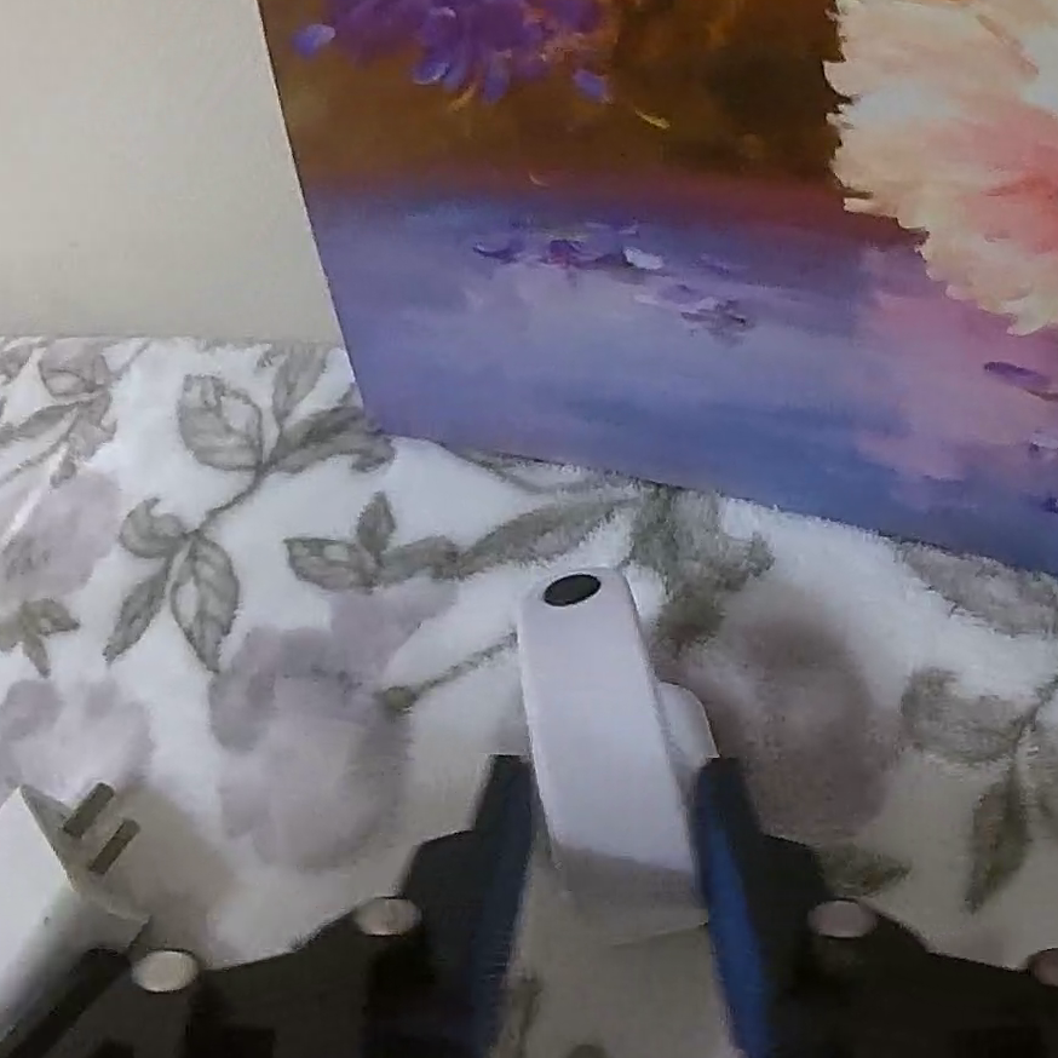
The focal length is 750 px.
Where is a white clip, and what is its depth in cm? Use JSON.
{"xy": [622, 741], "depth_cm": 10.4}
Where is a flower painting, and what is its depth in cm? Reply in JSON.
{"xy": [1025, 145], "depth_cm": 9.0}
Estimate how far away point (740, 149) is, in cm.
11.0
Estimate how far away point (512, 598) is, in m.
0.17
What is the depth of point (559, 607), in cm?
11.9
